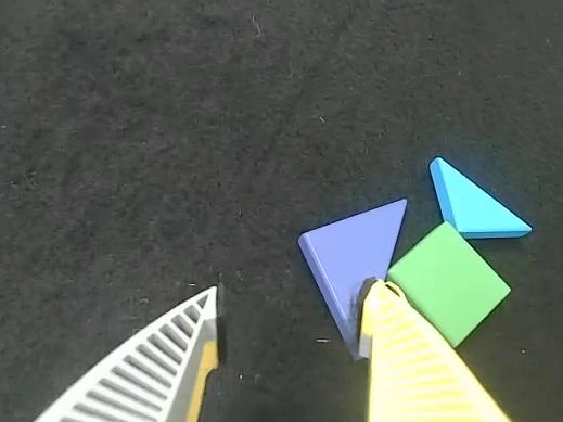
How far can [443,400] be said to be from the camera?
3.62 inches

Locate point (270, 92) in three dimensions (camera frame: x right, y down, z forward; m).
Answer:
(-0.005, -0.051, 0.214)

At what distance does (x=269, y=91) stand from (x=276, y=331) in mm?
102

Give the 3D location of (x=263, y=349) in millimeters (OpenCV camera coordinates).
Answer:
(-6, 48, 169)

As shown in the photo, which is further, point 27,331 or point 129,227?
point 129,227

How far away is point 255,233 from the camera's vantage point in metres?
0.186

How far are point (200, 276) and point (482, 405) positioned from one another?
107 mm

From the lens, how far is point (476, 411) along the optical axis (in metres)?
0.089

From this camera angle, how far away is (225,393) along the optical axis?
16.1 cm

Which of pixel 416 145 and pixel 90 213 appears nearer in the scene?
pixel 90 213

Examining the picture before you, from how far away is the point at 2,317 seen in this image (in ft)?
0.505

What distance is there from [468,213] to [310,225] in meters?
0.062

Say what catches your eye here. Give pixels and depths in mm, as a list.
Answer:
- purple triangle (356, 254): 181 mm

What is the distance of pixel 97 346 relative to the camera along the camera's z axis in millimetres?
157

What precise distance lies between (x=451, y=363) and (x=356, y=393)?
0.251ft

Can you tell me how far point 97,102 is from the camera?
0.633ft

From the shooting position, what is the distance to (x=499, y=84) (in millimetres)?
245

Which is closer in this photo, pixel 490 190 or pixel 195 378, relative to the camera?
pixel 195 378
